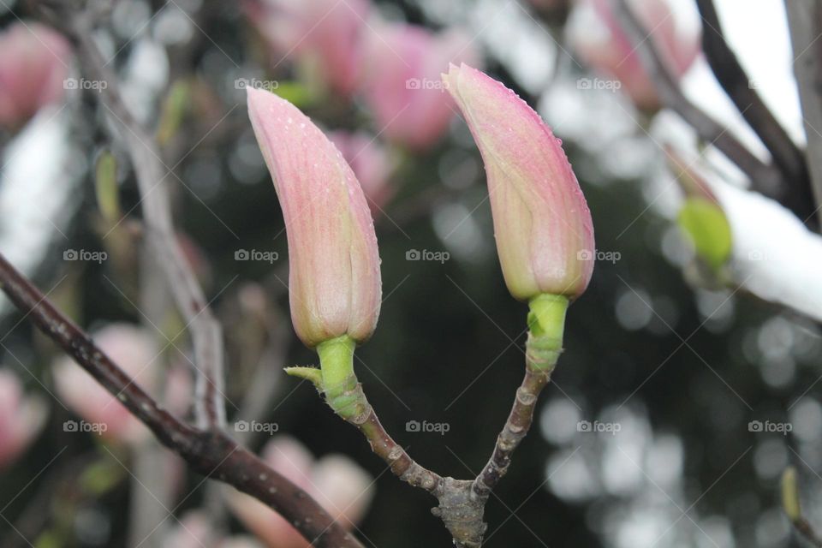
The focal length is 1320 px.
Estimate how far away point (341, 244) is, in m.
0.308
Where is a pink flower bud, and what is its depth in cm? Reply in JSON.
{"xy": [320, 224], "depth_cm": 30.7}
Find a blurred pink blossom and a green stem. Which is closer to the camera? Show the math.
Blurred pink blossom: pixel (412, 80), depth ≈ 70.2 cm
Green stem: pixel (341, 378), depth ≈ 30.9 cm
Depths: 30.9 < 70.2
Closer to the camera: green stem
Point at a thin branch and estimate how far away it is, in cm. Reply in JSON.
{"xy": [511, 431], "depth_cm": 29.3}
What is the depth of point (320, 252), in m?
0.310
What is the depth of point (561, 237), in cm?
29.9
